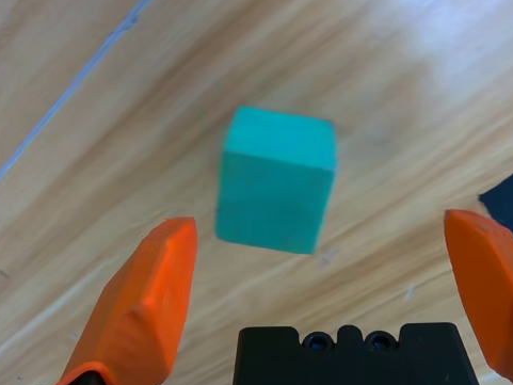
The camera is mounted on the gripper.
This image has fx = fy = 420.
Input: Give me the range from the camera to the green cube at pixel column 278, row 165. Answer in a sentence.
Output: The range from the camera to the green cube at pixel column 278, row 165 is 14.4 cm.
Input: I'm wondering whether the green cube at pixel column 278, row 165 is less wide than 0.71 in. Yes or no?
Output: no
